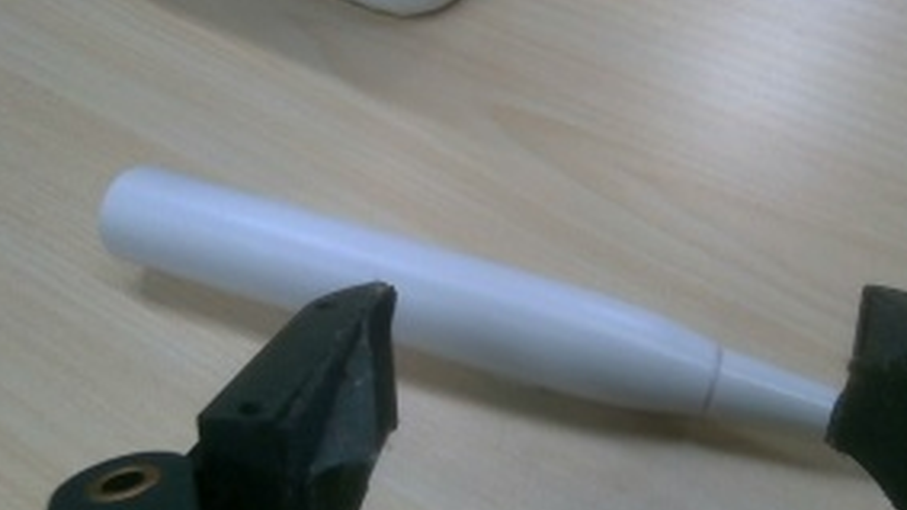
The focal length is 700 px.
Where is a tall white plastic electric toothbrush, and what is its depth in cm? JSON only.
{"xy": [495, 319], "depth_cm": 15.5}
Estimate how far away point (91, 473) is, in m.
0.06
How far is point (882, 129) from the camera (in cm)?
22.6
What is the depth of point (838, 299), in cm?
18.7
